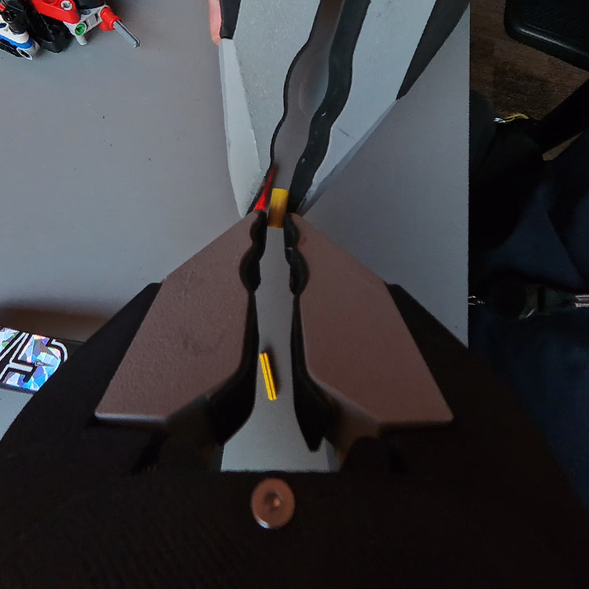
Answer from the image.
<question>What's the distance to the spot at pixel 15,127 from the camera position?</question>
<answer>Its depth is about 6.7 inches.</answer>
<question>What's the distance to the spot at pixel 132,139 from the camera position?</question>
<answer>Its depth is about 7.2 inches.</answer>
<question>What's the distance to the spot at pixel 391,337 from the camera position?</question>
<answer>Its depth is about 3.3 inches.</answer>
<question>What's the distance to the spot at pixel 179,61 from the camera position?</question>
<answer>Its depth is about 7.5 inches.</answer>
